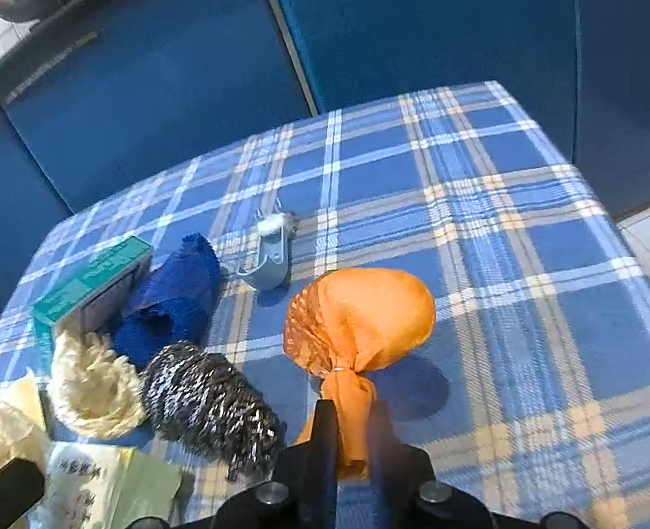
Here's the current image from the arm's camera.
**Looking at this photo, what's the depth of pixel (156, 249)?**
31.1 cm.

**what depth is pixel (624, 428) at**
11.1 cm.

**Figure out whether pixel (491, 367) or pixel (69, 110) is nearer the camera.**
Pixel (491, 367).

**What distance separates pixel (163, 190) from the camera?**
39.2 cm.

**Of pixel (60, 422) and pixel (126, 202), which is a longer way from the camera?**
Pixel (126, 202).

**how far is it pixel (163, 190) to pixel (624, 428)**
41.5 cm.

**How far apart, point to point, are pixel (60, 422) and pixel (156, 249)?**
15.4 cm.

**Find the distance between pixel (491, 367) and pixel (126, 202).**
40.7 cm.

